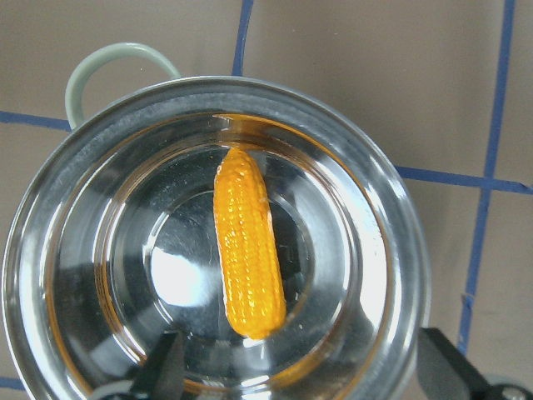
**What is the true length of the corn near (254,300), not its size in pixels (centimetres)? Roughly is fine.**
Around 14cm, longest side.

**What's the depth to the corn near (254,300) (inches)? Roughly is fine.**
11in.

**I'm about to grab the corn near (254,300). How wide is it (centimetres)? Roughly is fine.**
Around 4cm, I'd say.

